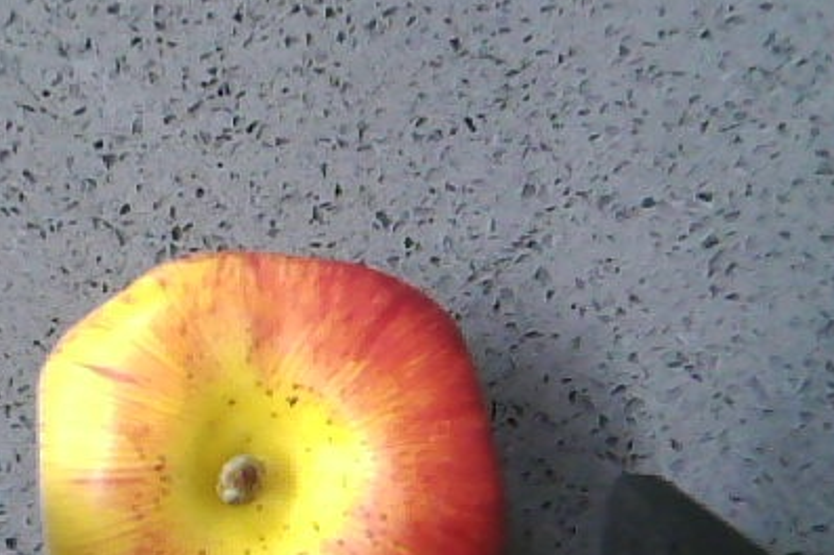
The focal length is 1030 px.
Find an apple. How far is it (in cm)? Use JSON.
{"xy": [274, 499], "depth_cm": 13.3}
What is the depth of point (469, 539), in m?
0.130
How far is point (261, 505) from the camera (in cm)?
13.3
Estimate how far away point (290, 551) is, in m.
0.130
